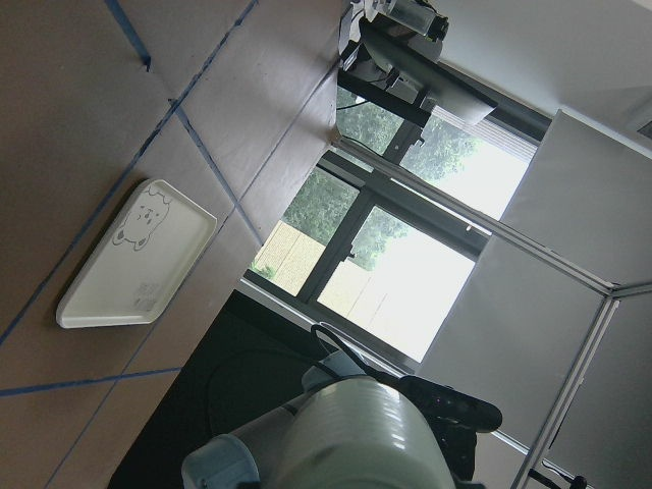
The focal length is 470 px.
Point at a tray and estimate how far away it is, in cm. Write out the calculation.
Pixel: (127, 282)
Edge pixels: (98, 325), (185, 195)
Span in the image = √((185 − 98)² + (325 − 195)²) = 156 px
True span ≈ 22.1 cm
Distance from the camera = focal length × true span / span in the image = 470 × 22.1 / 156 = 66.6 cm
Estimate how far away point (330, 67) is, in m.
1.04
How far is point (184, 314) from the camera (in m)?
1.04
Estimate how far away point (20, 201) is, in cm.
42.5
